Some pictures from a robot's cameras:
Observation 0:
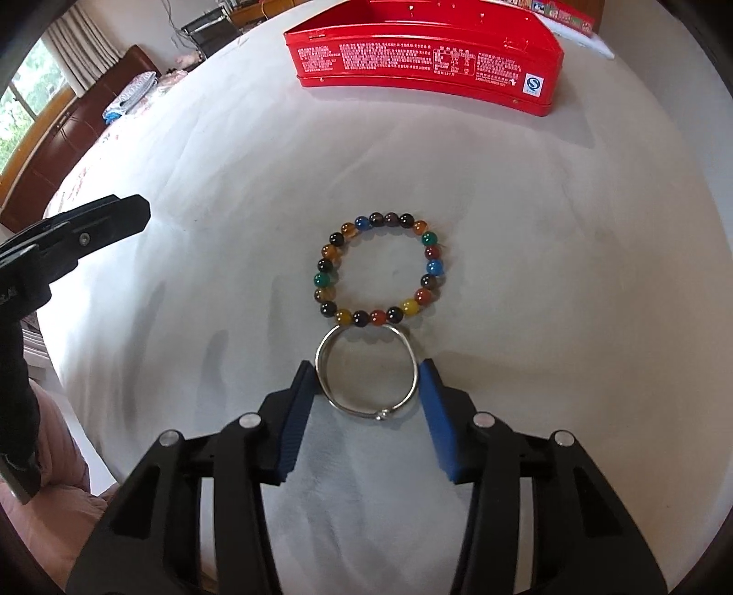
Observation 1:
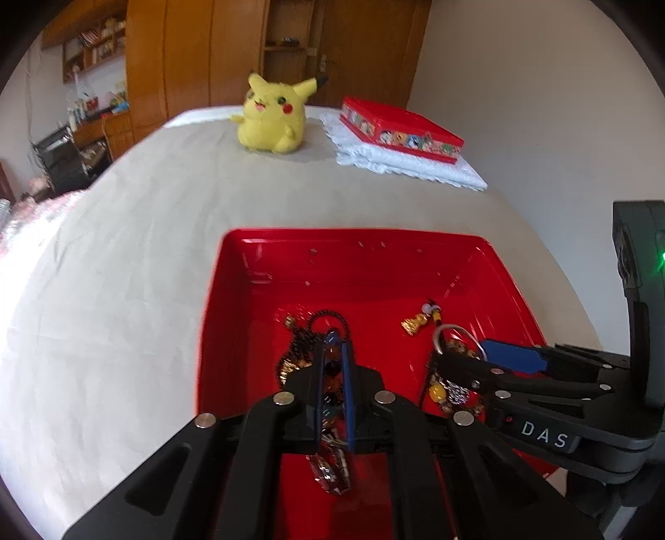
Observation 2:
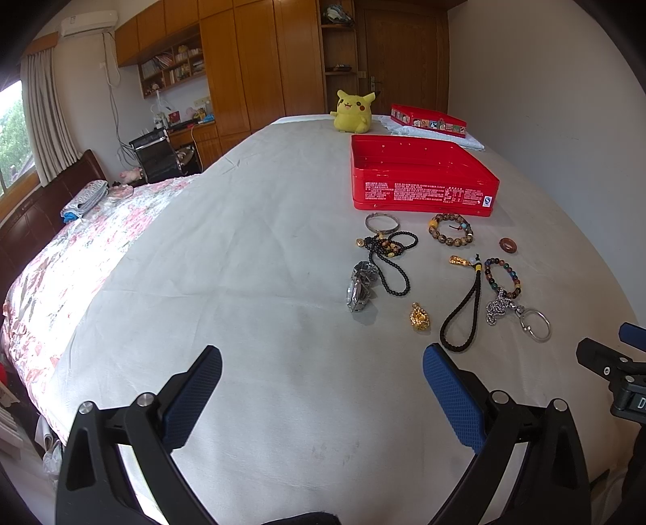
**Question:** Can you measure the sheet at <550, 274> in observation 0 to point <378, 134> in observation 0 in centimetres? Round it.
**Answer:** 15

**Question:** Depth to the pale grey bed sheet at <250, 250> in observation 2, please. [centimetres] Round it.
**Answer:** 32

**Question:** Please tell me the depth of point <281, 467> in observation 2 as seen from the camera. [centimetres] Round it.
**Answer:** 14

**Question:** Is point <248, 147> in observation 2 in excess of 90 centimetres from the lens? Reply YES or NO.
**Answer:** NO.

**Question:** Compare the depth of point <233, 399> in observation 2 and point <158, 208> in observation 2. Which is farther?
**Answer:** point <158, 208> in observation 2

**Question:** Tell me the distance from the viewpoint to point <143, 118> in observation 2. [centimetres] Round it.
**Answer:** 199

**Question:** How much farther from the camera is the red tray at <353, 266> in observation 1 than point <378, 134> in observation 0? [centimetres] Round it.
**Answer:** 6

